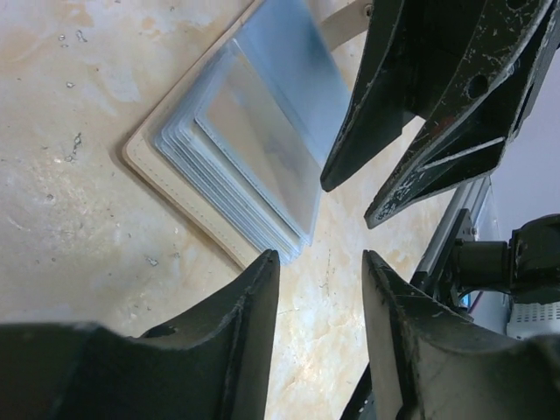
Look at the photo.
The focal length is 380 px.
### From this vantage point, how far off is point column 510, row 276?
about 15.8 inches

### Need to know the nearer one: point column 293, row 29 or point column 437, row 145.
point column 437, row 145

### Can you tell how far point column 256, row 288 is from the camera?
about 4.0 inches

